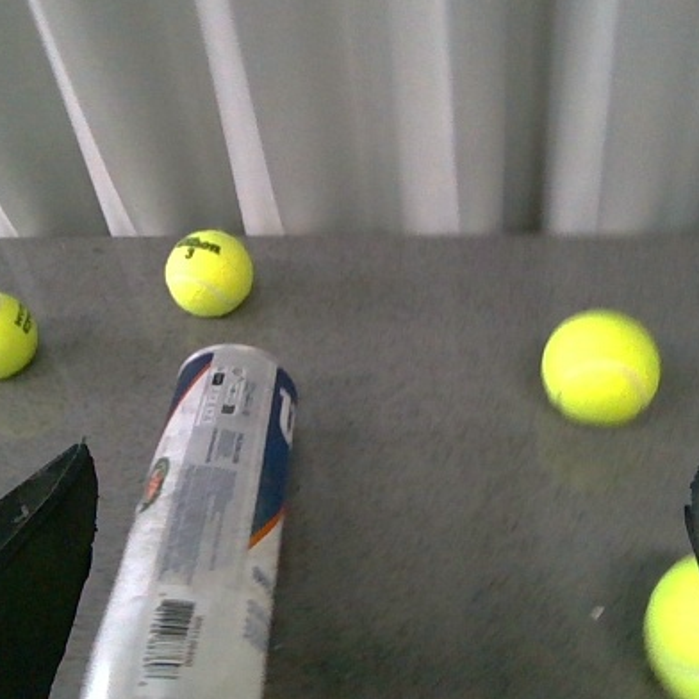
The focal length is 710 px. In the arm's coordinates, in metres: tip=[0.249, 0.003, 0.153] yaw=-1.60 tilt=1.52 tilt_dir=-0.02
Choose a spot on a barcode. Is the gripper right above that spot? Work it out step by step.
Barcode: pixel (164, 655)
Spot straight below the gripper: below the image
Error right in the image: about -0.100 m
Error up in the image: about 0.092 m
Image right, in the arm's axes = (cos(yaw), sin(yaw)) = (cos(-1.60), sin(-1.60)) = (-0.029, -1.000)
Image up, in the arm's axes = (-sin(yaw), cos(yaw)) = (1.000, -0.029)
Move = error right * image right + error up * image up = -0.100 * (-0.029, -1.000) + 0.092 * (1.000, -0.029) = (0.095, 0.097) m
New position = tip + move = (0.249, 0.003) + (0.095, 0.097) = (0.344, 0.100) m
Distance to move = sqrt(0.095^2 + 0.097^2) = 0.136 m
Lined up (within 0.02 m)? 0.136 >= 0.02, so no
